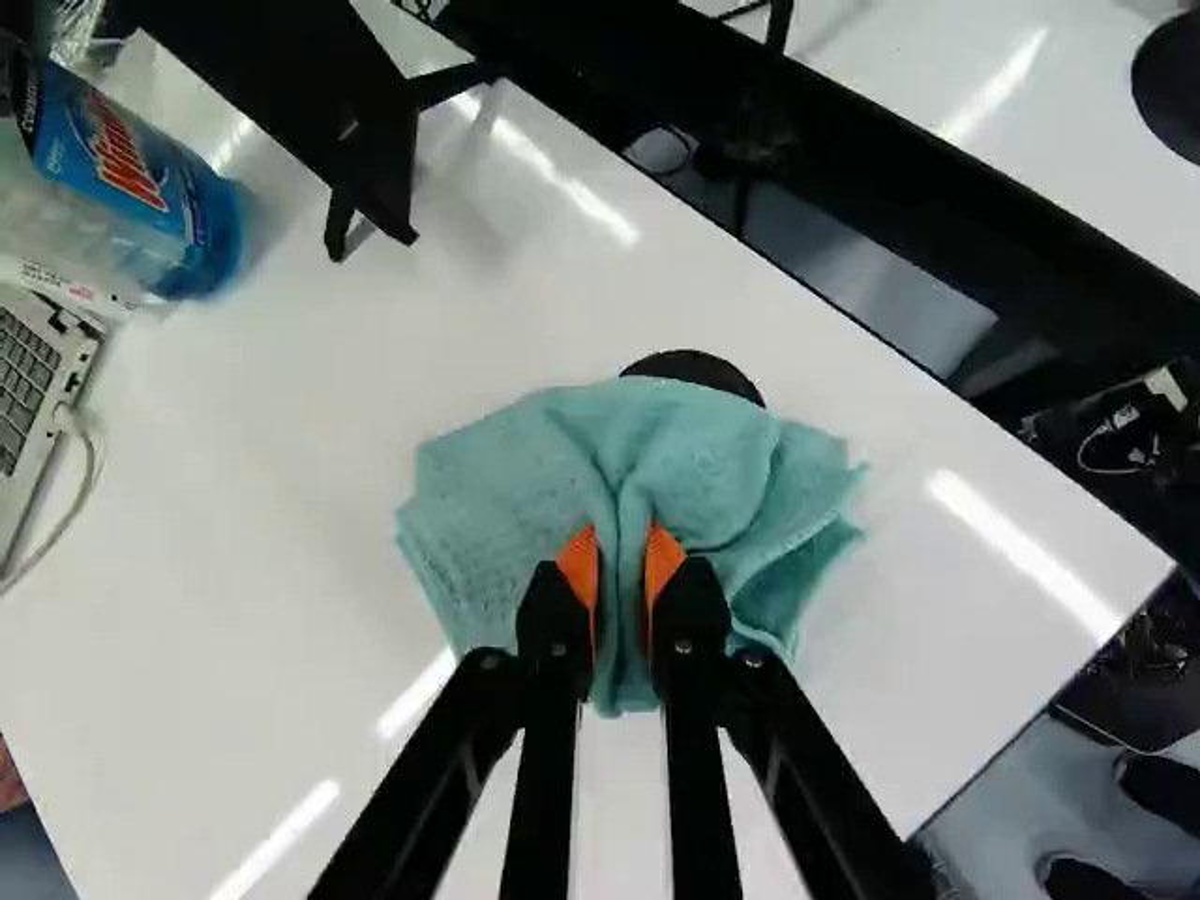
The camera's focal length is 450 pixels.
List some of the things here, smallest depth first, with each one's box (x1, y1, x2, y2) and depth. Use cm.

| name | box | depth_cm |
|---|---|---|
| black metal stand | [131, 0, 497, 261] | 16.0 |
| black round object | [621, 349, 765, 409] | 21.8 |

